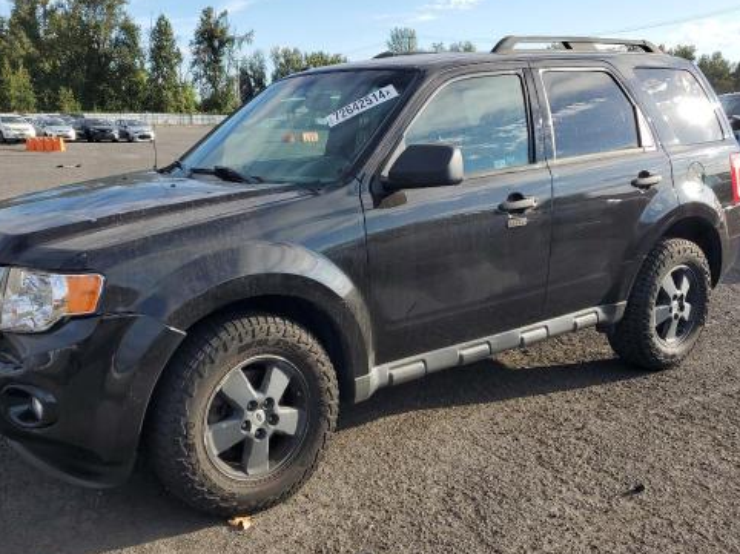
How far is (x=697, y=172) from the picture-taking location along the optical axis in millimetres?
4691

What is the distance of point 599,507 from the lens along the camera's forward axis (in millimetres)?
3125

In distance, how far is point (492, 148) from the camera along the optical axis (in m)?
3.79

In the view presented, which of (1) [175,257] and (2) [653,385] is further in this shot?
(2) [653,385]

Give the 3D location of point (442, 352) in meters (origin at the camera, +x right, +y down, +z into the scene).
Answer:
(0.36, 0.37, 3.61)

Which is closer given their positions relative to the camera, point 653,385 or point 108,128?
point 653,385

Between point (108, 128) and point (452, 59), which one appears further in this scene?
point (108, 128)

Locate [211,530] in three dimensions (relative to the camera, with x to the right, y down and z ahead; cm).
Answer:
(-65, 103, 292)

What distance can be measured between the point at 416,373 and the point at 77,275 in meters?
1.64

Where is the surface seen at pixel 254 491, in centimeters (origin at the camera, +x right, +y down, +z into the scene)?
(-48, 89, 298)

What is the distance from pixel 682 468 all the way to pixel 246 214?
2.33m

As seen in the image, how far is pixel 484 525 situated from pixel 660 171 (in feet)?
8.35

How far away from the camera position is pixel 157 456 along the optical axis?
2783 mm

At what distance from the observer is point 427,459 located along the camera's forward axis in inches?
139

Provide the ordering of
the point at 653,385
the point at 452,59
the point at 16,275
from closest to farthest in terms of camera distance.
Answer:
the point at 16,275 < the point at 452,59 < the point at 653,385

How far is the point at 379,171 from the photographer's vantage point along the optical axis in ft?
10.9

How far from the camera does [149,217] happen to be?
2.94 meters

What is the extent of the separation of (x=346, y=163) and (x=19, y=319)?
1.55 meters

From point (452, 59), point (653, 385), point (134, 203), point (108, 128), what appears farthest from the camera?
point (108, 128)

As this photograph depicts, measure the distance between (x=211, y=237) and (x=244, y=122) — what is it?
1.61 m

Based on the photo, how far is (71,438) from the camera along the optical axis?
262cm

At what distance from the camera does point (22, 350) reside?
2.62 meters

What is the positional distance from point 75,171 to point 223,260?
64.6 ft
